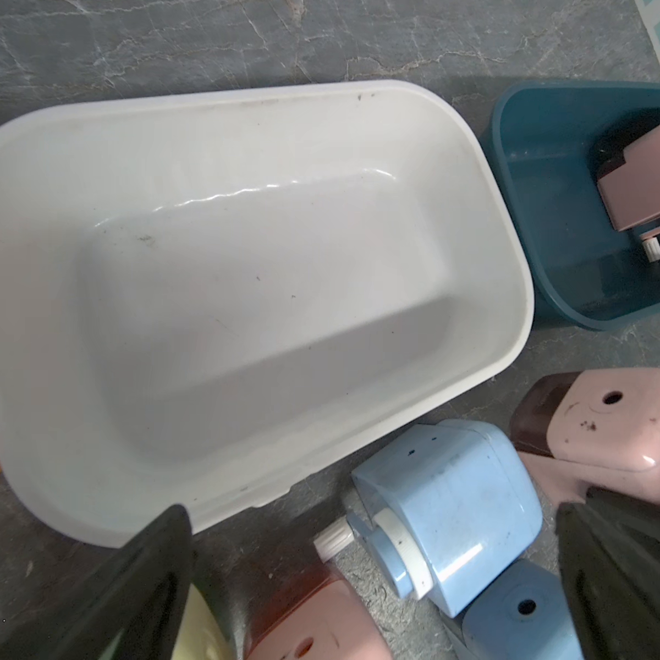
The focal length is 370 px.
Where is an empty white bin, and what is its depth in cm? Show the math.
Pixel: (179, 99)
Opposite edges: (176, 95), (301, 479)
Span in the image = √((301 - 176)² + (479 - 95)²) = 404 px
Physical span ≈ 16.2 cm
Depth = focal length × physical span / span in the image = 370 × 16.2 / 404 = 14.8 cm
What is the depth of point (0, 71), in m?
0.198
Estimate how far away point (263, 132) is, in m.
0.194
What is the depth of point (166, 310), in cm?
20.0
